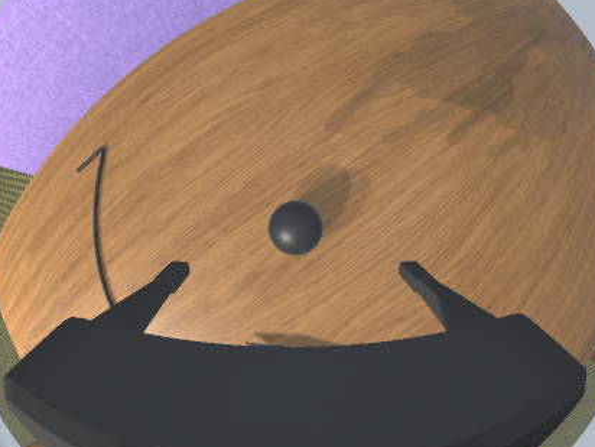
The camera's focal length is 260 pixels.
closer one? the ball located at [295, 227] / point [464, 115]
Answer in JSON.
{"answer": "ball located at [295, 227]"}
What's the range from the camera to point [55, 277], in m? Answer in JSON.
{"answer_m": 0.217}
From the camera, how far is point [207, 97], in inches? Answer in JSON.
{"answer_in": 9.0}
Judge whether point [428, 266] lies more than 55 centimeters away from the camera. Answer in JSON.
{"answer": false}
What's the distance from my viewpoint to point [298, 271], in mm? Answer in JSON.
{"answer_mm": 219}
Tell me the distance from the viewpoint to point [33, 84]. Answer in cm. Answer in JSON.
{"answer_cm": 27.5}
